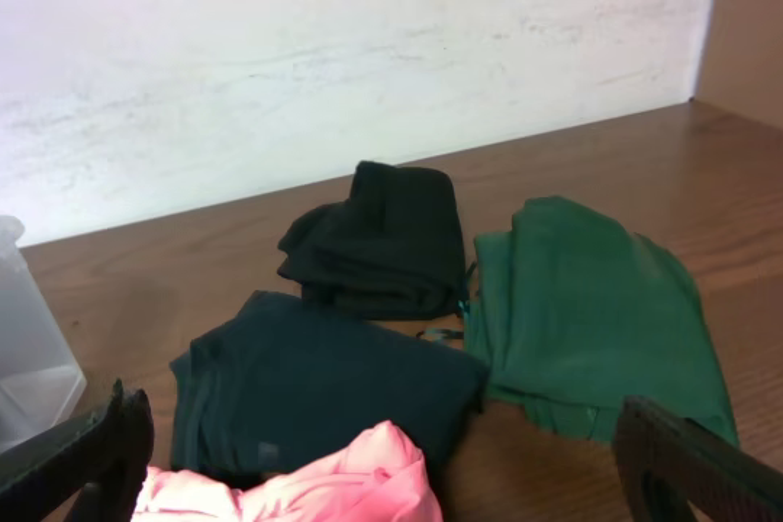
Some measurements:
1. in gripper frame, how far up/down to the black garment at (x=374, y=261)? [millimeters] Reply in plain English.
The up/down move of the end effector in its own frame that lines it up with the black garment at (x=374, y=261) is 73 mm down.
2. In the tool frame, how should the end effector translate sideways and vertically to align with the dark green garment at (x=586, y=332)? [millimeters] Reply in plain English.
The sideways and vertical offset from the gripper's axis to the dark green garment at (x=586, y=332) is 114 mm right and 75 mm down.
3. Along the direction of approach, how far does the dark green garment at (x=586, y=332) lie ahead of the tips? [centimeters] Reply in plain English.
The fingertips would come level with the dark green garment at (x=586, y=332) after a forward move of 15.1 cm.
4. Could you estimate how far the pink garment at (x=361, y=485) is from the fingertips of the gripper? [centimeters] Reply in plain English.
Right now, the pink garment at (x=361, y=485) is 12.9 cm from the gripper tips.
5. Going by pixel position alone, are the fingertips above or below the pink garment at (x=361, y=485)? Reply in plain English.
In the photo, the fingertips are above the pink garment at (x=361, y=485).
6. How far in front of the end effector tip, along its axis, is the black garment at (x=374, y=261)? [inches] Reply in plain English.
In the gripper's forward direction, the gap from the tips to the black garment at (x=374, y=261) measures 9.4 in.
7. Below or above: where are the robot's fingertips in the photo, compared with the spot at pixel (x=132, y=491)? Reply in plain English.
The robot's fingertips appear above the spot at pixel (x=132, y=491) in the photo.
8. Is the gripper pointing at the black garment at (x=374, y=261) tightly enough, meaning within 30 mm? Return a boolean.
False
